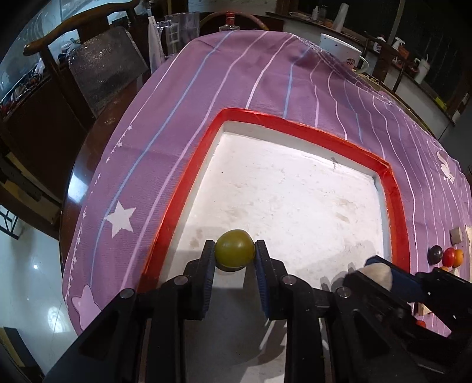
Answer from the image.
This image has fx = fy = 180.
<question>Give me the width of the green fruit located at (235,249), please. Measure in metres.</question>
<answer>0.025 metres.</answer>
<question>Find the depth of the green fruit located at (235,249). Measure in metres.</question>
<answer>0.108 metres.</answer>
